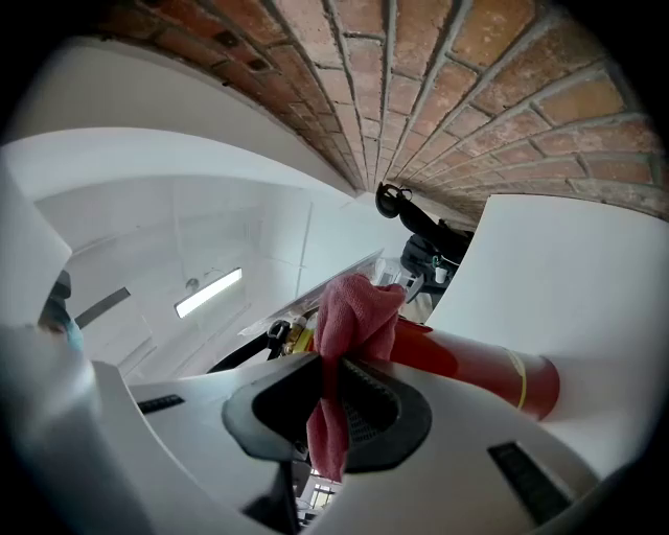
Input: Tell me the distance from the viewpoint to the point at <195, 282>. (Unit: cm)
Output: 189.5 cm from the camera.
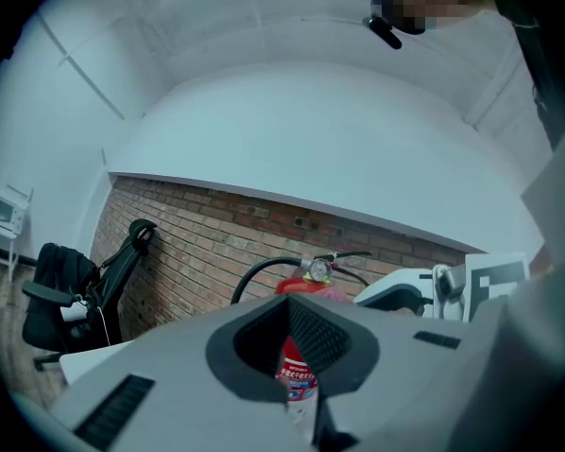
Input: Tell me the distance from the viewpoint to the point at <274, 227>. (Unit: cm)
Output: 67.5 cm from the camera.
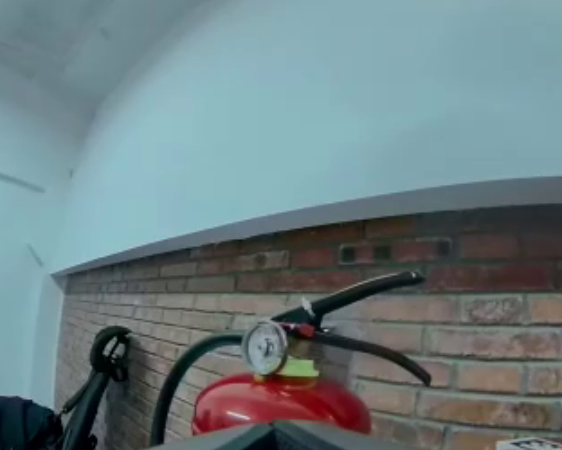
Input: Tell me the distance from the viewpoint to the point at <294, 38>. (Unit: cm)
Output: 77.4 cm from the camera.
